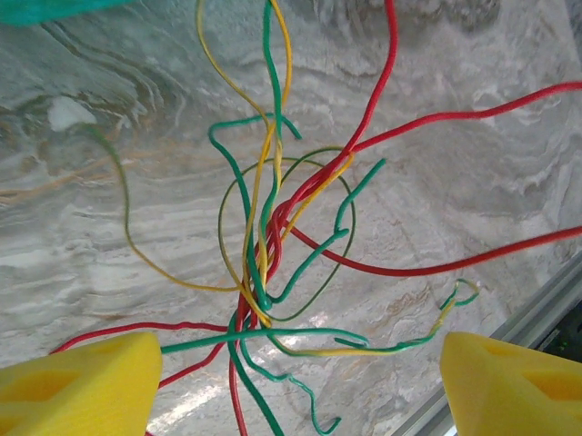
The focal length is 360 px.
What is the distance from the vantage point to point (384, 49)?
0.988 ft

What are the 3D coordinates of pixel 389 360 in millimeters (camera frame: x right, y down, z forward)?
(75, 114, 285)

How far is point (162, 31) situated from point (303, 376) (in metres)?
0.243

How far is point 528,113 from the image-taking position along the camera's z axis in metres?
0.400

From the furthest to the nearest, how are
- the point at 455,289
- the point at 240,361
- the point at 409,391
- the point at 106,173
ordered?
1. the point at 455,289
2. the point at 409,391
3. the point at 240,361
4. the point at 106,173

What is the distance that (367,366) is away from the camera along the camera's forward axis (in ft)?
0.900

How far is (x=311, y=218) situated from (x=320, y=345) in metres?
0.092

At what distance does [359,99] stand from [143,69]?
0.528ft

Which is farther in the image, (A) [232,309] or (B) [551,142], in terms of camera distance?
(B) [551,142]

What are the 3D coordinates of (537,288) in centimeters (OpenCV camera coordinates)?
(26.7, 7.7, 38.8)

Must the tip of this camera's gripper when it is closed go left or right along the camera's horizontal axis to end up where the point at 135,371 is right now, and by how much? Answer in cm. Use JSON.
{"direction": "left", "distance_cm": 3.8}

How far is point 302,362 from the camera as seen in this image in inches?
9.76

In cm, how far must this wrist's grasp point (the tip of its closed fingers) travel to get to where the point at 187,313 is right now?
14.0

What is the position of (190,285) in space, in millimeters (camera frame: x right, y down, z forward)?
(-63, 41, 216)

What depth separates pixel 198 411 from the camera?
0.214 meters

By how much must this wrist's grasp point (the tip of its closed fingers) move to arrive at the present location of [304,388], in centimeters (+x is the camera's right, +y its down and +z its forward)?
(0.5, 8.3, 15.3)

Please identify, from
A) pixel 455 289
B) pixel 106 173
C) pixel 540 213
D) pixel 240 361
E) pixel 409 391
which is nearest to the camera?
pixel 106 173

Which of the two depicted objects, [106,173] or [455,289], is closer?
[106,173]

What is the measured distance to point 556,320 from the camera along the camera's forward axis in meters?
0.401

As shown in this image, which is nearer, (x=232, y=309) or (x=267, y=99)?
(x=232, y=309)

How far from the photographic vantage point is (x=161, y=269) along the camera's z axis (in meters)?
0.208

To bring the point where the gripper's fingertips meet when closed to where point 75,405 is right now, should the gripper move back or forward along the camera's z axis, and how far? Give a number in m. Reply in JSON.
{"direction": "back", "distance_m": 0.032}

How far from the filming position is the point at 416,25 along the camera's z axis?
1.055 feet

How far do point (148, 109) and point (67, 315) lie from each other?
4.83 inches

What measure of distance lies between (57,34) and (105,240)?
0.114 m

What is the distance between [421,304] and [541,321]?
0.186 m

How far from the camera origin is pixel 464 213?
0.337m
